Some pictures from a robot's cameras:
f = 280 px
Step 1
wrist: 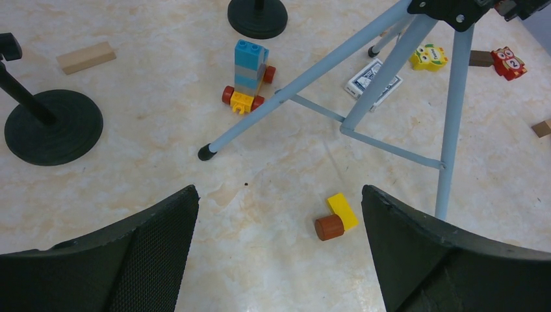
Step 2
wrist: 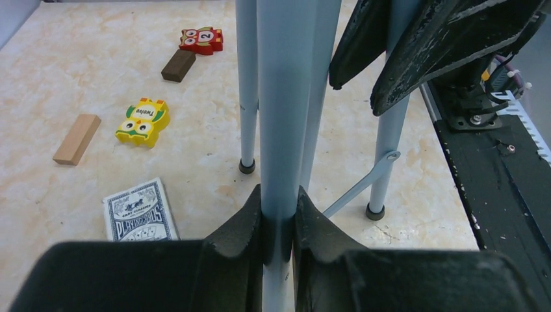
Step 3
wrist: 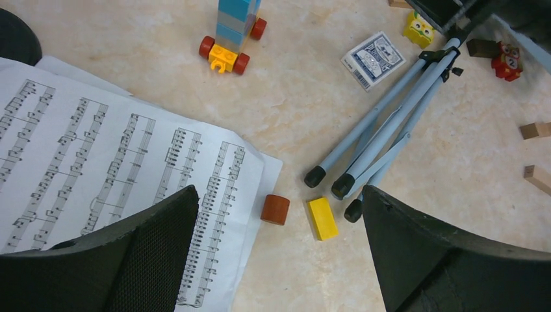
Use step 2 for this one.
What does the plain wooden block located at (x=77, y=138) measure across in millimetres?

About 31 mm across.

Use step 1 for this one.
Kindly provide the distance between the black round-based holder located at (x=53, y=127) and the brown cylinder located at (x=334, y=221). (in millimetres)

Looks like 388 mm.

